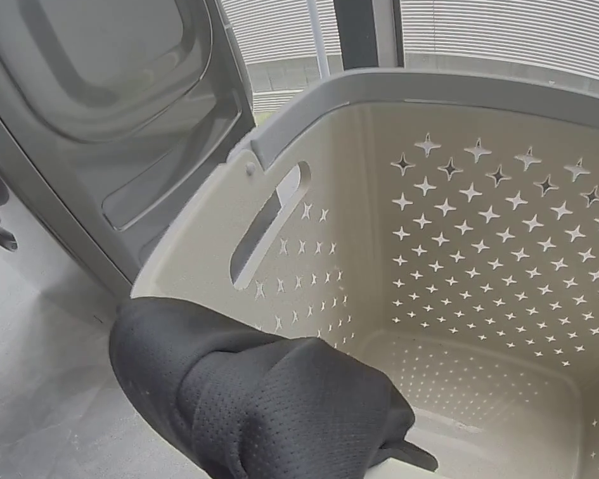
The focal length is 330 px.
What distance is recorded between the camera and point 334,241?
0.304 meters

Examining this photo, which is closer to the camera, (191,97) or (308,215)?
(308,215)

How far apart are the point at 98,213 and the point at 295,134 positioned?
0.243 metres

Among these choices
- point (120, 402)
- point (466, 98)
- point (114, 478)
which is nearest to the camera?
point (466, 98)

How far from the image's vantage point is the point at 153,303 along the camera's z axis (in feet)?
0.356

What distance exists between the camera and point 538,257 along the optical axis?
0.916ft

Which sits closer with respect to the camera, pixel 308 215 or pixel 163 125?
pixel 308 215

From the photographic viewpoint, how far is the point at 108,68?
0.313m

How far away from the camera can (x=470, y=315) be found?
0.367 metres

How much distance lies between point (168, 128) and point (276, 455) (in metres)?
0.423

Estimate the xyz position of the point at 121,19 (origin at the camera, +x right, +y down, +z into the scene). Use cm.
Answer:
(-19.1, -25.3, 31.2)

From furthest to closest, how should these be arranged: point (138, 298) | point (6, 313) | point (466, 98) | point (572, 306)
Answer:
point (6, 313) > point (572, 306) > point (466, 98) > point (138, 298)

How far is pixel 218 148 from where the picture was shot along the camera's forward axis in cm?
49.8

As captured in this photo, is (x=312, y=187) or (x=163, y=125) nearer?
(x=312, y=187)

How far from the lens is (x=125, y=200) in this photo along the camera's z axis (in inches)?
14.22

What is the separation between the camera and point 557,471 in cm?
27.0

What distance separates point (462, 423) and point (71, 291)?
607 millimetres

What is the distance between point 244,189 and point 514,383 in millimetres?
415

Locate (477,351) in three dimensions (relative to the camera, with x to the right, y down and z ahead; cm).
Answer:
(24.4, 14.3, 39.7)

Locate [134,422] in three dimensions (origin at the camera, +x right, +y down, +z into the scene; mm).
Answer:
(-265, 282, 431)

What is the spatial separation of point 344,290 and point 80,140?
1.043 ft

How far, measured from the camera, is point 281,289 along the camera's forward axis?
238 millimetres

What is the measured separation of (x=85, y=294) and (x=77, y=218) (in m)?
0.164
